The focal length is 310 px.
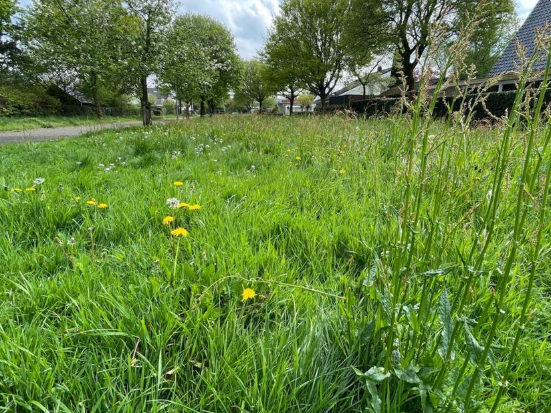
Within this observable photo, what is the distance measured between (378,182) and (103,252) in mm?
2190

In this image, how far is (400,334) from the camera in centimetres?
100

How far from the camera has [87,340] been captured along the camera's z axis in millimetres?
1286

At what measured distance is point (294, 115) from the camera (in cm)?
1446

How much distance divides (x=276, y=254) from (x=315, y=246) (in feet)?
0.90

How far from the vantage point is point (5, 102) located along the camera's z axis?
21.9 meters

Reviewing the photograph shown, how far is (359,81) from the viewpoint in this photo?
115ft

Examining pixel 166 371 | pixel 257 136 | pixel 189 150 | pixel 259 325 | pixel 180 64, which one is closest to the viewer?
pixel 166 371

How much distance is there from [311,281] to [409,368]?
817 mm

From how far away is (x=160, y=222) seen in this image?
7.71ft

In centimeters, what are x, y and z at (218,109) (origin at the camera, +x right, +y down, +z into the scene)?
(-1413, -2478, 8000)

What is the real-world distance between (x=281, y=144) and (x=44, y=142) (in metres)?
6.30

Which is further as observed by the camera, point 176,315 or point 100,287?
point 100,287

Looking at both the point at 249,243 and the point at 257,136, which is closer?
the point at 249,243

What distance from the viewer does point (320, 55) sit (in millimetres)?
30379

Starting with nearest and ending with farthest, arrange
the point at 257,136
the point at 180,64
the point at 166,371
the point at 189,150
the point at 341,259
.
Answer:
the point at 166,371 → the point at 341,259 → the point at 189,150 → the point at 257,136 → the point at 180,64

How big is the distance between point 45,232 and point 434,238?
8.42 feet

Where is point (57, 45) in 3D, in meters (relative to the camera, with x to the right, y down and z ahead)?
(-8.52, -6.36, 12.80)

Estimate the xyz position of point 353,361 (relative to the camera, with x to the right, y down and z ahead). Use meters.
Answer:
(0.30, 0.58, 1.13)

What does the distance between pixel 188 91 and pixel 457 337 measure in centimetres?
1632

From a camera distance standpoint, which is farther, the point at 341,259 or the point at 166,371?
the point at 341,259

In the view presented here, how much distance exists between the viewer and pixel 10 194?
266cm

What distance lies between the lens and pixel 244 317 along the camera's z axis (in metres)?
1.37
